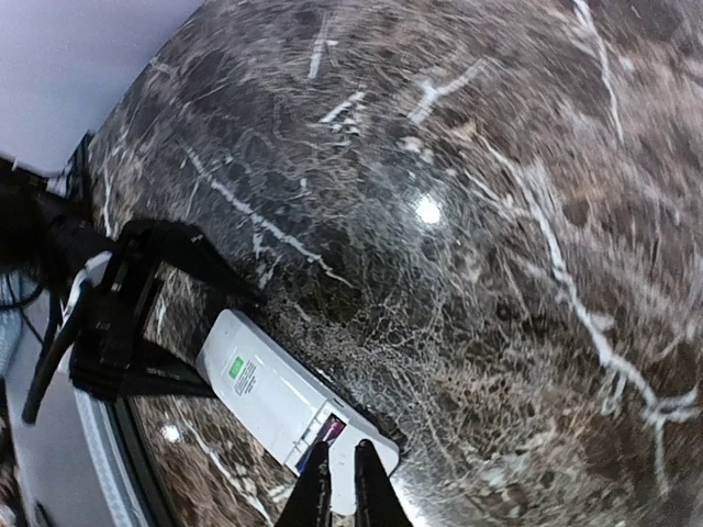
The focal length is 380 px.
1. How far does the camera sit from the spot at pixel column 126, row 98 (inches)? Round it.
20 in
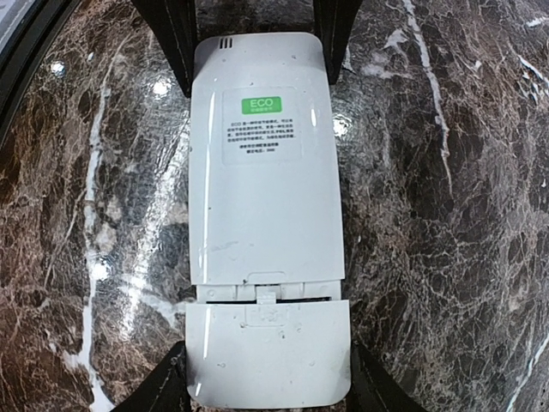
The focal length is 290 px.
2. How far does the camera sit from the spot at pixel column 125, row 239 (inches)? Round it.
5 in
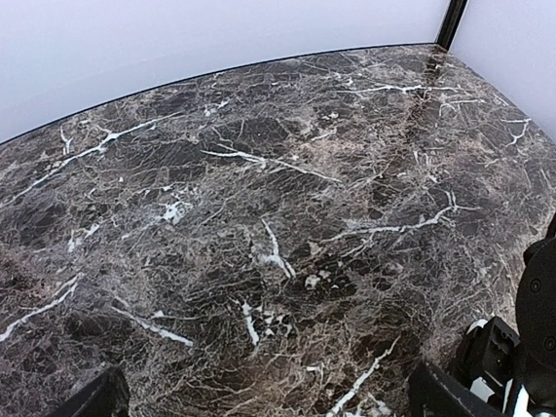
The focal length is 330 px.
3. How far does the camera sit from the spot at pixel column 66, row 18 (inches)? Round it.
14 in
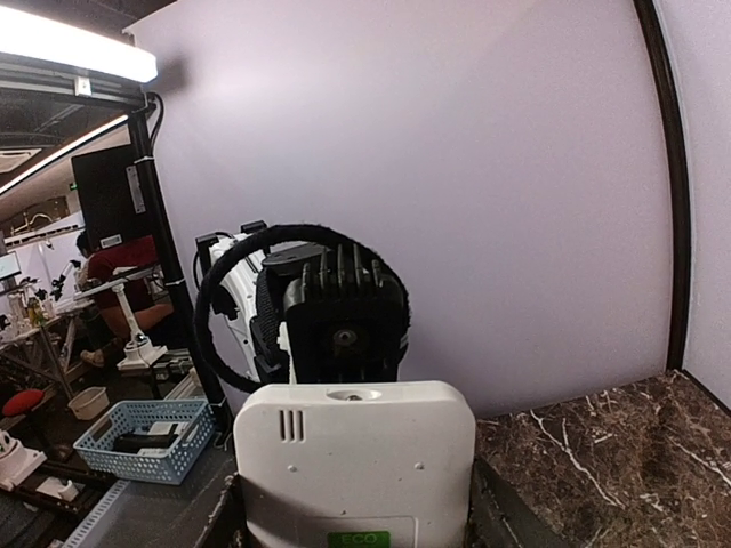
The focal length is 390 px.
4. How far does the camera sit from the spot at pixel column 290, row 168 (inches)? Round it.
26 in
